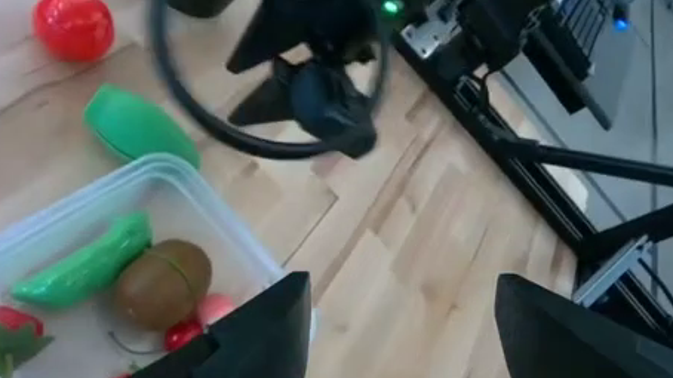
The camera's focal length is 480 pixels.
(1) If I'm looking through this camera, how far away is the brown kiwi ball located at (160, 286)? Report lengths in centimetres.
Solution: 30.7 centimetres
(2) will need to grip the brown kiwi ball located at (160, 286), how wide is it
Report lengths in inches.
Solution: 1.9 inches
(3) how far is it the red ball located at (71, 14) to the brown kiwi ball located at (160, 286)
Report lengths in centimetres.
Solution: 21.8 centimetres
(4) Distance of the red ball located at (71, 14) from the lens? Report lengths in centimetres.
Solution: 35.3 centimetres
